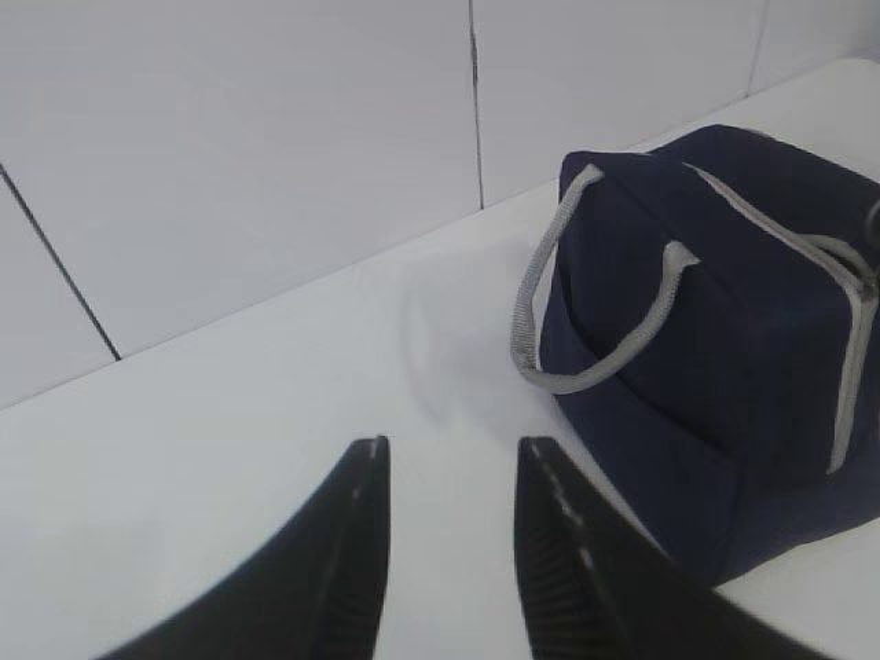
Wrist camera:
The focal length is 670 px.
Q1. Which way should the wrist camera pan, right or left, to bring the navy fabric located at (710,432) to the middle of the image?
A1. right

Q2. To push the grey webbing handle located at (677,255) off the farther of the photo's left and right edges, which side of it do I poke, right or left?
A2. right

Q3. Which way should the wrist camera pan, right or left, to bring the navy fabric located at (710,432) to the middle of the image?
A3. right

